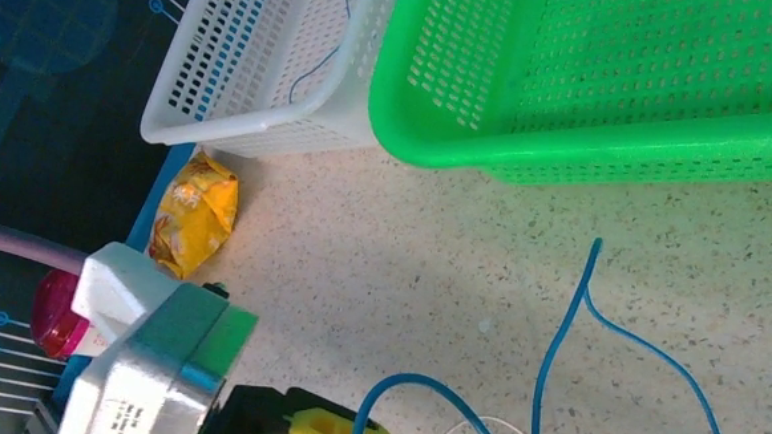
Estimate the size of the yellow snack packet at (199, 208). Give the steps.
Actual size ≈ 11.4 cm
Edges: (163, 263), (226, 169)
Apparent size = √((226 - 163)² + (263 - 169)²) = 113 px
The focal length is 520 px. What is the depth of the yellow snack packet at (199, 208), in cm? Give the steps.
Distance = focal length · actual size / apparent size = 520 · 11.4 / 113 = 52.5 cm
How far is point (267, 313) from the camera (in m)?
0.451
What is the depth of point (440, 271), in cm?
35.6
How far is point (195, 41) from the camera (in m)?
0.517
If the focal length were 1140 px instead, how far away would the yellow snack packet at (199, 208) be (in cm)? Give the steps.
Distance = focal length · actual size / apparent size = 1140 · 11.4 / 113 = 115.0 cm
